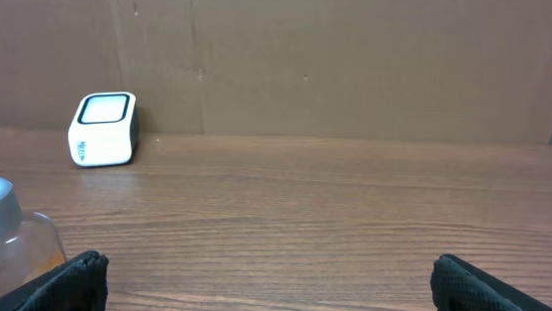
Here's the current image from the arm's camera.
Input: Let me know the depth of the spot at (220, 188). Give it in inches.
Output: 18.3
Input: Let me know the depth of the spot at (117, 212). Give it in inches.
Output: 16.3
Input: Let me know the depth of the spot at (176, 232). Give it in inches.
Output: 15.0
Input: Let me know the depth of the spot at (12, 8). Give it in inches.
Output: 22.1
